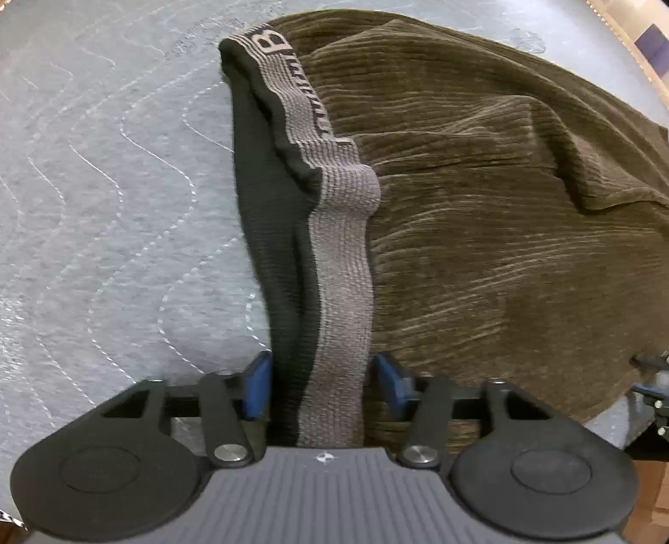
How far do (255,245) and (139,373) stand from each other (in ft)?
0.312

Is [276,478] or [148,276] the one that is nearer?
[276,478]

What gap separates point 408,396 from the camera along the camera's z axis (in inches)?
3.67

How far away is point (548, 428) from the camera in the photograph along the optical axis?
0.200 ft

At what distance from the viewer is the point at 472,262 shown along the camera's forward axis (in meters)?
0.179

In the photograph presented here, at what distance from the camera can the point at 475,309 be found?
0.566ft

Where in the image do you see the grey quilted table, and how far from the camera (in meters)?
(99, 208), 0.164 meters

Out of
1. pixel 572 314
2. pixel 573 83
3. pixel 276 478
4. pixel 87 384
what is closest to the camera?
pixel 276 478

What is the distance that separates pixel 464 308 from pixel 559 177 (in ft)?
0.550

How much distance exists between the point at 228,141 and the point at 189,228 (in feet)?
0.210

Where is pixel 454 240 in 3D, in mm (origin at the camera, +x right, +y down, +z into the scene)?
(70, -18, 179)

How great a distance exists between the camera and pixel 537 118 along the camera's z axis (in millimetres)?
216

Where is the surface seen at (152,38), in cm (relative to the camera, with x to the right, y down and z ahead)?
(-16.9, -22.1, 20.7)

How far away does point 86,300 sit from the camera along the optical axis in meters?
0.149

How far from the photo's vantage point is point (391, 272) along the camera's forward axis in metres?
0.167

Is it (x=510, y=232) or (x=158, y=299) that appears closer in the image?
(x=158, y=299)

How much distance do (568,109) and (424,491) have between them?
0.375 m

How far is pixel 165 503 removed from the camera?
40 mm
